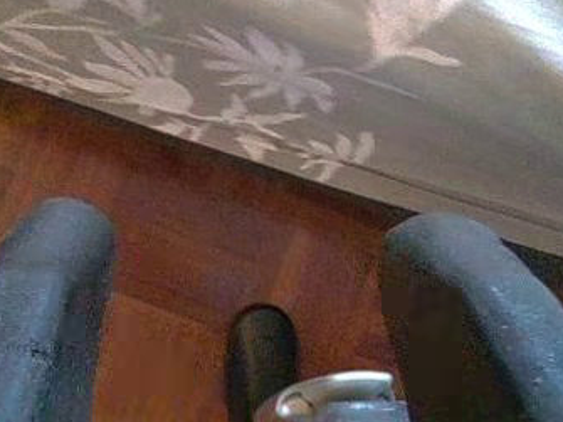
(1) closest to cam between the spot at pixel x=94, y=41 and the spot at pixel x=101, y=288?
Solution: Comparing how far the spot at pixel x=94, y=41 and the spot at pixel x=101, y=288 are from the camera, the nearer is the spot at pixel x=101, y=288.
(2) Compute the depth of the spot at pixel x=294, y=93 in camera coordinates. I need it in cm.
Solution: Seen from the camera, the spot at pixel x=294, y=93 lies at a depth of 36.5 cm.
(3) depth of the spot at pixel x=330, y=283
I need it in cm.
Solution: The distance between the lens and the spot at pixel x=330, y=283 is 70.5 cm.
